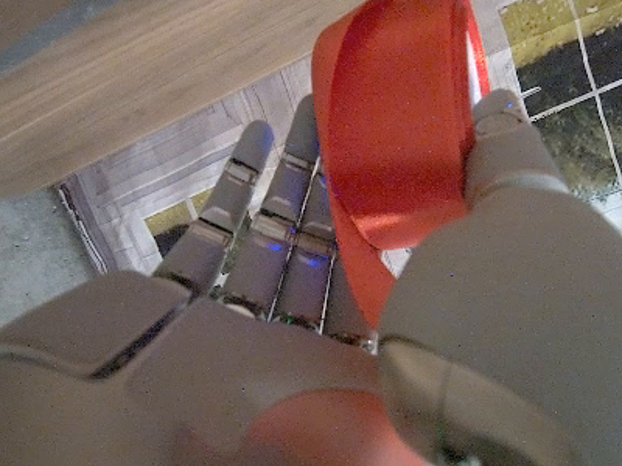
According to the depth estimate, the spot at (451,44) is 8.6cm from the camera.
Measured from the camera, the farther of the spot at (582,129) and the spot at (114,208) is the spot at (114,208).
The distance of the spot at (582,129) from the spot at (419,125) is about 44.5cm.
